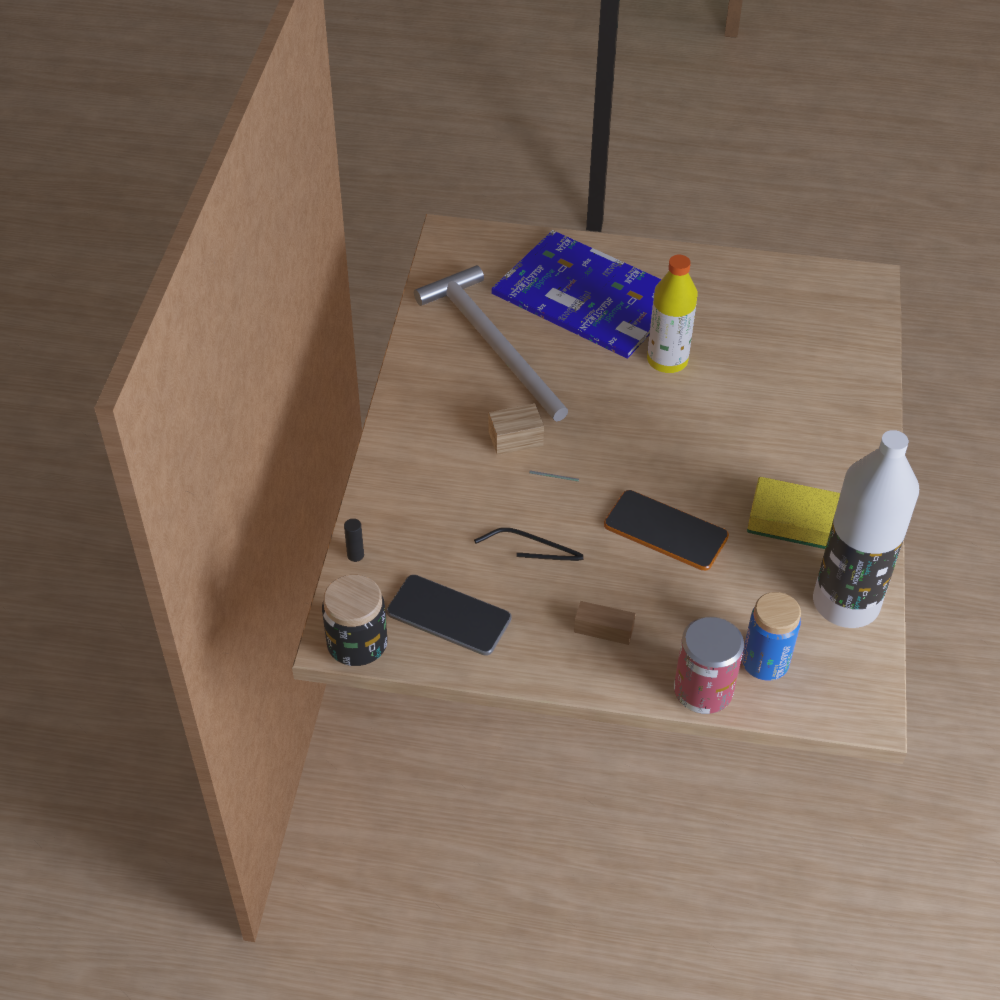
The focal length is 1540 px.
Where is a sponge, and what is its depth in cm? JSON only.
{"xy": [792, 512], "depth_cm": 206.3}
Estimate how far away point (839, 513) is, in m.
1.869
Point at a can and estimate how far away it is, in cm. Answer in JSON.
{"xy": [708, 664], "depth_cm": 181.9}
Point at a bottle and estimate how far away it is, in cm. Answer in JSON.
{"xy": [672, 318], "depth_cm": 220.0}
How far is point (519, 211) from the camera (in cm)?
383.4
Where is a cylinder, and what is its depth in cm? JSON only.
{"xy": [354, 540], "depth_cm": 201.5}
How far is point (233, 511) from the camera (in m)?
2.119
